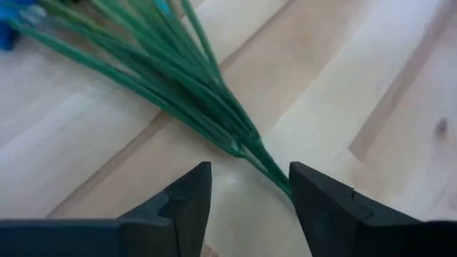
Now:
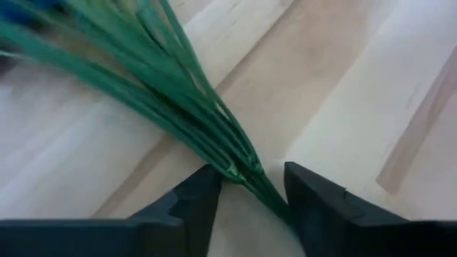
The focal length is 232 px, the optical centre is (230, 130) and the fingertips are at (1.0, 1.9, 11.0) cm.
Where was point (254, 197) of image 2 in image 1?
[255, 169]
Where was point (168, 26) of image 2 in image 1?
[180, 8]
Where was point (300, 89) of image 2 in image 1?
[291, 71]
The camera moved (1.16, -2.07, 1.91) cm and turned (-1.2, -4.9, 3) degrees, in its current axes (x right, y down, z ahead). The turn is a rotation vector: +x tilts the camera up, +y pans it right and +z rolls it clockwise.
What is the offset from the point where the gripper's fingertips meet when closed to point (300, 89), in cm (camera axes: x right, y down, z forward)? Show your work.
In image 1: (291, 71)
Lens distortion: small
Corrected for the turn = (291, 71) rotated by (1.2, 4.9, -3) degrees = (310, 60)
Disparity in y = 60 - 89 = -29 px
Pixels from centre = 60 - 130 = -70 px
Depth = (focal length × move down - pixels from centre × move ahead) / disparity = (232 × (-2.07) - (-70) × 1.91) / (-29) = (-480.24 - (-133.7)) / (-29) = -346.54 / (-29) = 11.9 cm
Right of the camera = (x - centre x) × depth / focal length = (300 - 230) × 11.9 / 232 = 3.6 cm
Down from the camera = (y - centre y) × depth / focal length = (89 - 130) × 11.9 / 232 = -2.1 cm
From the fingertips = (right, down, depth) - fingertips = (3.6, -2.1, 11.9) - (1.0, 1.9, 11.0) = (2.6, -4.0, 0.9) cm
Between the fingers? no
